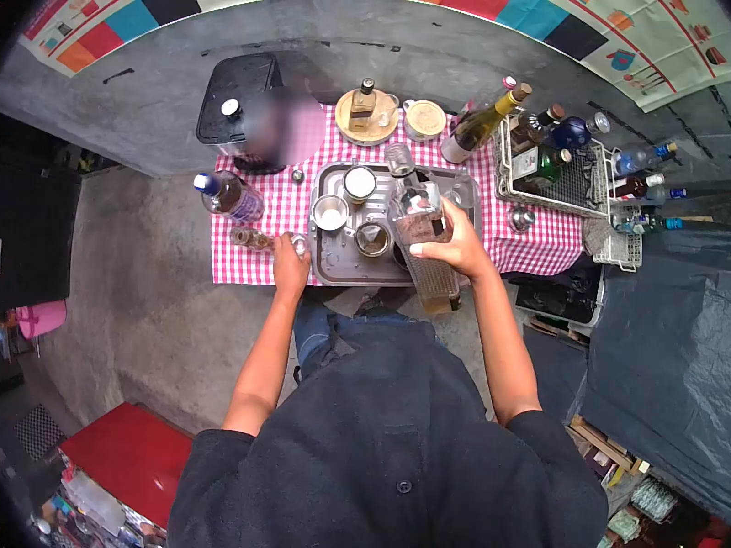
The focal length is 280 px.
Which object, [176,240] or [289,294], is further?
[176,240]

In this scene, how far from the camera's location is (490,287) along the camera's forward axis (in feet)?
1.184

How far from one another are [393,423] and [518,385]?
22.8 cm

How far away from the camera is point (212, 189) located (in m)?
0.414

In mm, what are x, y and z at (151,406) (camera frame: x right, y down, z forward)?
(-1481, 895, 1345)

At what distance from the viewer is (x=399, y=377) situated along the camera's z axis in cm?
31.8

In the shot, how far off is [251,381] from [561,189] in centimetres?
92.1

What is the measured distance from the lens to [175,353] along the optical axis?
1.335m

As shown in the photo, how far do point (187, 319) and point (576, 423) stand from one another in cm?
205.2

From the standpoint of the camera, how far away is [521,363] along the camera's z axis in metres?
0.356

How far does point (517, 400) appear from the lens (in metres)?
0.336

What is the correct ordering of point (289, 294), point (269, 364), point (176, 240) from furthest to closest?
point (176, 240) > point (289, 294) > point (269, 364)

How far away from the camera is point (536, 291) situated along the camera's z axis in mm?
1202

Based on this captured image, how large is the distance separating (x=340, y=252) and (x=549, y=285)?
0.998m

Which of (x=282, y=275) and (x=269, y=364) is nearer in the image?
(x=269, y=364)

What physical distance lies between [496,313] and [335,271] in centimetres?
41.4

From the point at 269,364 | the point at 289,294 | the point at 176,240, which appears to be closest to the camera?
the point at 269,364

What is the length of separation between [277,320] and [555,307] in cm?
124.4

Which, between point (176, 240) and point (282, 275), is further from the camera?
point (176, 240)

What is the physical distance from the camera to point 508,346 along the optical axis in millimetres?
363

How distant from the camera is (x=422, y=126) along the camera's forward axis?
0.610 meters

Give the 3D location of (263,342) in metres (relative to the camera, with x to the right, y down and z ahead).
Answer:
(-0.176, 0.118, 0.454)

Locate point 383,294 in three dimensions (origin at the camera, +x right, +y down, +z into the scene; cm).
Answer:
(9.2, 10.1, 141.2)
